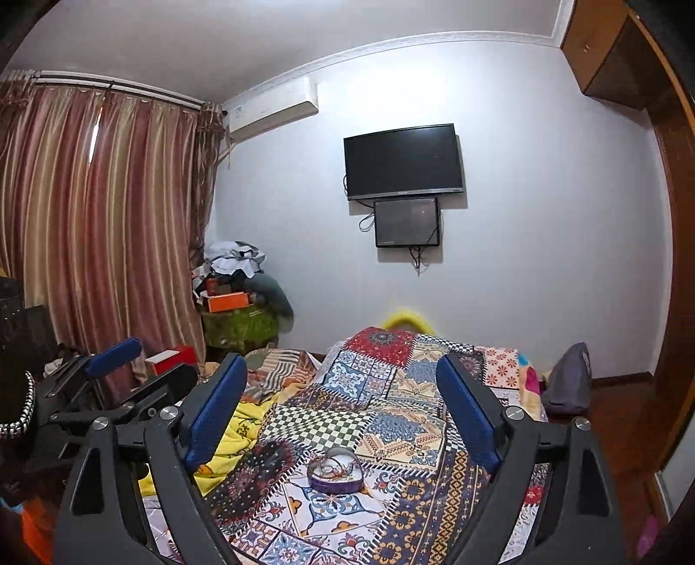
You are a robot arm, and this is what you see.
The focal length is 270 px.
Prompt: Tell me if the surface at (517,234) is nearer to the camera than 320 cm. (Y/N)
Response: Y.

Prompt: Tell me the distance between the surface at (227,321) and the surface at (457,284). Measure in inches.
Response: 60.1

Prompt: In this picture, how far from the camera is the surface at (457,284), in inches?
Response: 59.7

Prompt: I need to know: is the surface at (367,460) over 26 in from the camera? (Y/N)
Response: N.

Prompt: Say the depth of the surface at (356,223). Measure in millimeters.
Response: 1733

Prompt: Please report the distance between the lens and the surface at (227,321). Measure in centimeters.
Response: 174.1

